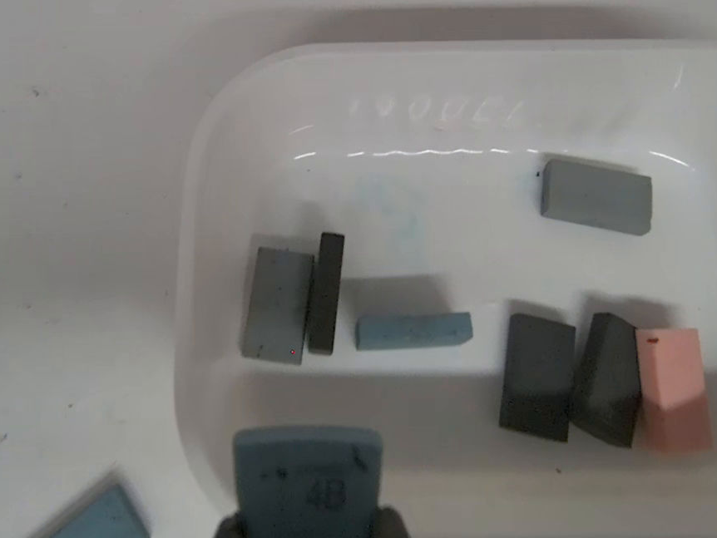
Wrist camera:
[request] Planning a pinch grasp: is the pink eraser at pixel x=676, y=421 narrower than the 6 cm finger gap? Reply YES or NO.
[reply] YES.
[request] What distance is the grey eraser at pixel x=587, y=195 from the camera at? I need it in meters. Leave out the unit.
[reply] 0.248
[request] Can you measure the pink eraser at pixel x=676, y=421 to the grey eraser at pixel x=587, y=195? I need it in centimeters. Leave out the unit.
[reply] 9.1
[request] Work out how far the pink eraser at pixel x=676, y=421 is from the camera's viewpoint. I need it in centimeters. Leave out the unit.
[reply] 21.7
